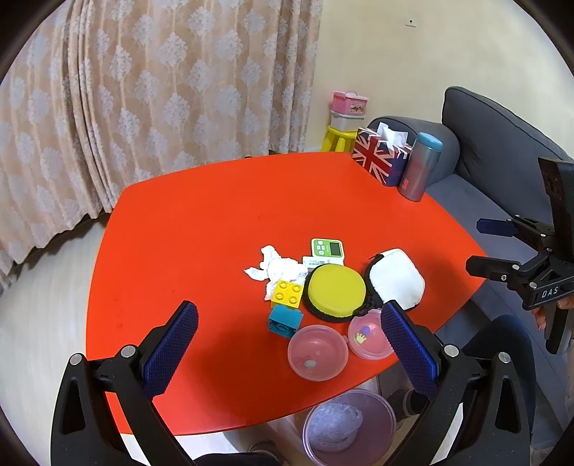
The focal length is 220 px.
Length of the straight line joining the crumpled white paper tissue at <274, 267> and pixel <251, 191>? No need to be exact. Answer in a sentence.
=> The crumpled white paper tissue at <274, 267> and pixel <251, 191> are 0.21 m apart.
How far into the scene is pixel <141, 83>, counting from the camera? No need to be exact. Answer in a sentence.
=> Along the camera's viewing axis, pixel <141, 83> is 0.64 m out.
Along the viewing direction, how far away is the yellow toy brick at <286, 294>? No need to be exact. Answer in a sentence.
=> The scene depth at the yellow toy brick at <286, 294> is 0.25 m.
Can you tell how far the white soft pouch at <395, 277> is from the camera? No need to be exact. Answer in a sentence.
=> In camera coordinates, the white soft pouch at <395, 277> has a depth of 0.26 m.
Checking: how far is the glossy red table at <200, 215> from the teal toy brick at <286, 321>? No need to be exact. Answer in a sentence.
=> A string stretched from the glossy red table at <200, 215> to the teal toy brick at <286, 321> would measure 0.25 m.
What's the distance from my viewpoint to the round yellow zip pouch at <335, 289>? No need to be exact. Answer in a sentence.
=> The round yellow zip pouch at <335, 289> has a depth from the camera of 0.25 m.
Please report the distance between the lens and pixel <251, 191>. No need to be exact. Answer in a sentence.
=> In camera coordinates, pixel <251, 191> has a depth of 0.42 m.
What's nearer the camera in this picture, the crumpled white paper tissue at <274, 267> or the glossy red table at <200, 215>? Answer in a sentence.
=> From the camera's viewpoint, the closer of the crumpled white paper tissue at <274, 267> and the glossy red table at <200, 215> is the crumpled white paper tissue.
